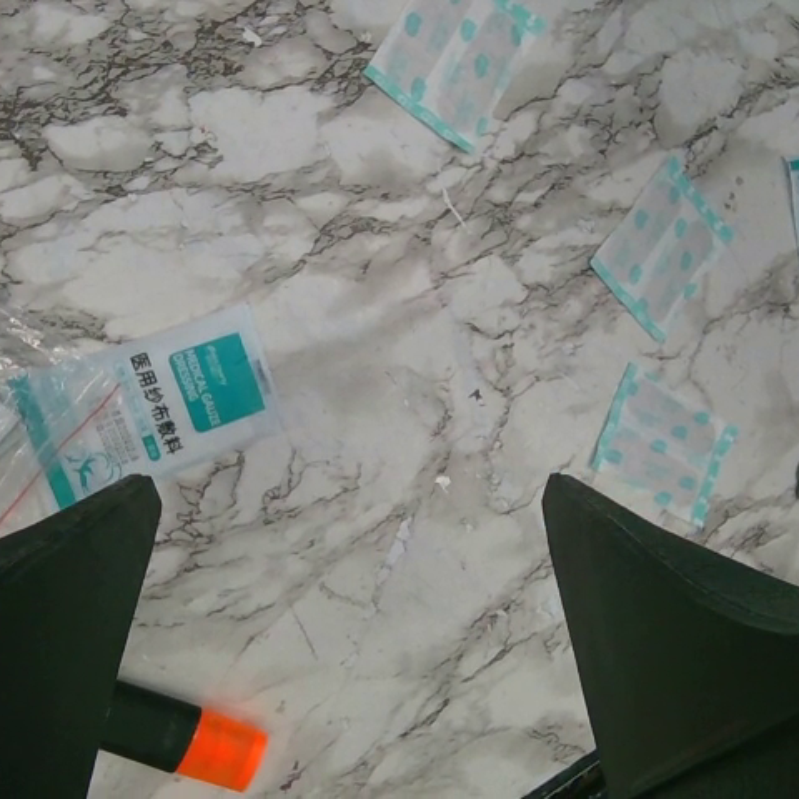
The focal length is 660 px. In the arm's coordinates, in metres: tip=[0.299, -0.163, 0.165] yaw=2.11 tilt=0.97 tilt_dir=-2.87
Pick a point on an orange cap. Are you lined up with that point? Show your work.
Orange cap: at (225, 753)
Spot straight below the gripper: (243, 464)
Error right in the image: about -0.009 m
Error up in the image: about -0.120 m
Image right, in the arm's axes = (cos(yaw), sin(yaw)) = (cos(2.11), sin(2.11)) = (-0.513, 0.858)
Image up, in the arm's axes = (-sin(yaw), cos(yaw)) = (-0.858, -0.513)
Move = error right * image right + error up * image up = -0.009 * (-0.513, 0.858) + (-0.120) * (-0.858, -0.513) = (0.108, 0.054) m
Target = tip + move = (0.299, -0.163) + (0.108, 0.054) = (0.407, -0.109) m
Length of the move = sqrt(0.108^2 + 0.054^2) = 0.121 m
Lined up (within 0.02 m)? 0.121 >= 0.02, so no
